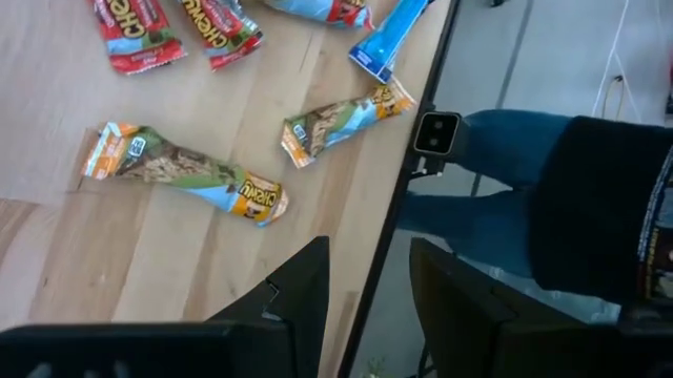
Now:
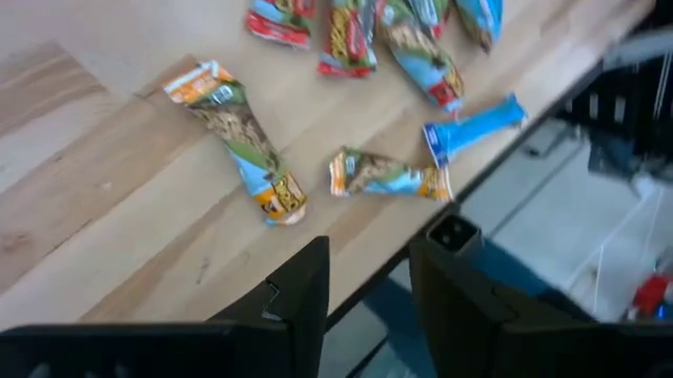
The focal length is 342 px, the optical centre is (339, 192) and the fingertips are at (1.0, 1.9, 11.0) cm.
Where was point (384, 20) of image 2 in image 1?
out of view
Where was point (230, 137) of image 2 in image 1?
[170, 178]
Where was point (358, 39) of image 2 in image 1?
[223, 16]
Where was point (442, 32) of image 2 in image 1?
out of view
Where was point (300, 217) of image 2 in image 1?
[286, 204]
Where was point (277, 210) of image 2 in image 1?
[260, 211]
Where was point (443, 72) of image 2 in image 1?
out of view
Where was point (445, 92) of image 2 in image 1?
[345, 10]
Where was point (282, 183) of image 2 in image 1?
[248, 186]
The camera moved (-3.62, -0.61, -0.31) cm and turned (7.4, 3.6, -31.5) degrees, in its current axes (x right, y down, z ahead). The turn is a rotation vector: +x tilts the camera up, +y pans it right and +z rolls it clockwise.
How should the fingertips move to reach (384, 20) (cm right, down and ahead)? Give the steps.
Match in image 1: out of view, so can't triangulate
Estimated depth ≈ 23.2 cm
Right of the camera = (x - centre x) · depth / focal length = (384 - 339) · 23.2 / 342 = 3.1 cm
Down from the camera = (y - centre y) · depth / focal length = (20 - 192) · 23.2 / 342 = -11.7 cm
From the fingertips = (right, down, depth) - fingertips = (3.1, -11.7, 23.2) - (1.0, 1.9, 11.0) = (2.1, -13.6, 12.2) cm
Is that point where the fingertips would close? no
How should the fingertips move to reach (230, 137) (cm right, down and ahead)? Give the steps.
Match in image 1: (170, 178)
Lens distortion: small
Without the rotation = (170, 178) rotated by (-7.4, -3.6, 31.5) degrees = (167, 127)
Parallax in x = 167 - 230 = -63 px
Pixels from centre = 167 - 339 = -172 px
Depth = (focal length · move right - pixels from centre · move ahead) / parallax = (342 · (-3.62) - (-172) · (-0.31)) / (-63) = (-1238.04 - 53.32) / (-63) = -1291.36 / (-63) = 20.5 cm
Right of the camera = (x - centre x) · depth / focal length = (230 - 339) · 20.5 / 342 = -6.5 cm
Down from the camera = (y - centre y) · depth / focal length = (137 - 192) · 20.5 / 342 = -3.3 cm
From the fingertips = (right, down, depth) - fingertips = (-6.5, -3.3, 20.5) - (1.0, 1.9, 11.0) = (-7.5, -5.2, 9.5) cm
Is that point where the fingertips would close? no
